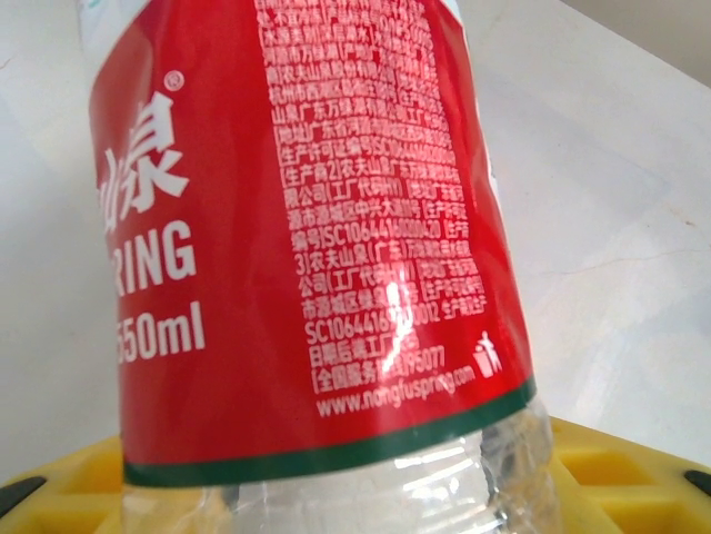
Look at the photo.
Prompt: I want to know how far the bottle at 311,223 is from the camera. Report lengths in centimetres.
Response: 5.4 cm

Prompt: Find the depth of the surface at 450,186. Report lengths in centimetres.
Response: 6.2 cm

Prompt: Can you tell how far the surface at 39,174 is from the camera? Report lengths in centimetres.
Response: 21.9 cm

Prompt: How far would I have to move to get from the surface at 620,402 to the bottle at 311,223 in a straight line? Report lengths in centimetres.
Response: 22.2 cm

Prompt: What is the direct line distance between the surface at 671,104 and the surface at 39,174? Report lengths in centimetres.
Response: 45.0 cm

